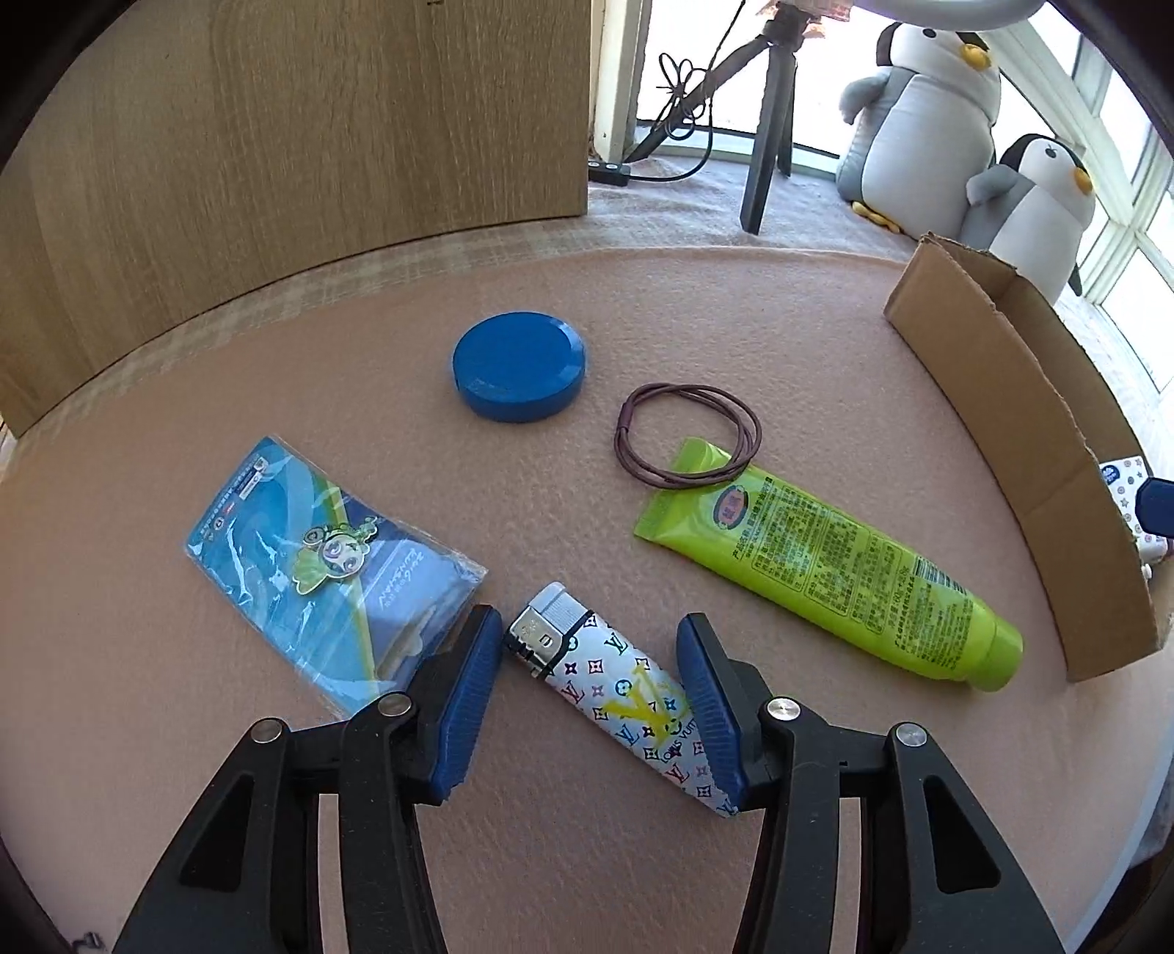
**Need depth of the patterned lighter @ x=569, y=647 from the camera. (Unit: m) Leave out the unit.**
0.112

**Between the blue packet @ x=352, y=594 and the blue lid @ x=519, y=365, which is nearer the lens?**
blue packet

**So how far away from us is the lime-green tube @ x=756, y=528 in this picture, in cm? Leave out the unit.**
13.6

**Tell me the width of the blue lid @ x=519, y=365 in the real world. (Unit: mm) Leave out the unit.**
48

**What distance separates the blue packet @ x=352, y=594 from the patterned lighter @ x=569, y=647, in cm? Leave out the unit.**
6.5

